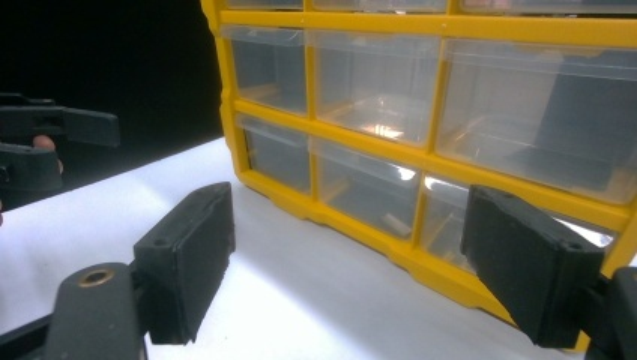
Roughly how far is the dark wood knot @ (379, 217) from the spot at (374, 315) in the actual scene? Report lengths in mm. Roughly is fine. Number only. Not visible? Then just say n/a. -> n/a
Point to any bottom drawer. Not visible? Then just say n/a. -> (392, 219)
